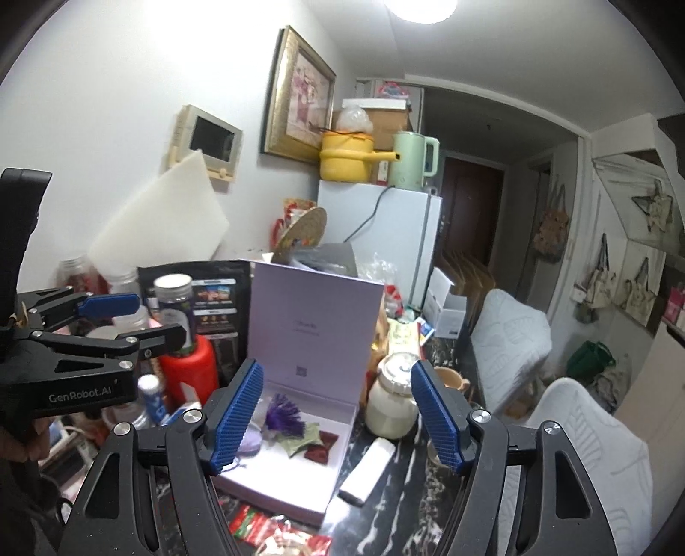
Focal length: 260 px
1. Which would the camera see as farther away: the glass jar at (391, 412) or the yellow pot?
the yellow pot
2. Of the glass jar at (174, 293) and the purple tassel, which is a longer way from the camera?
the purple tassel
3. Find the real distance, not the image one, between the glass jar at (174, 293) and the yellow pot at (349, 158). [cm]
84.7 centimeters
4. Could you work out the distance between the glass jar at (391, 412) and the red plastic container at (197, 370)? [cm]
31.9 centimeters
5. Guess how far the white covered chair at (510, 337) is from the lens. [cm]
62.7 centimeters
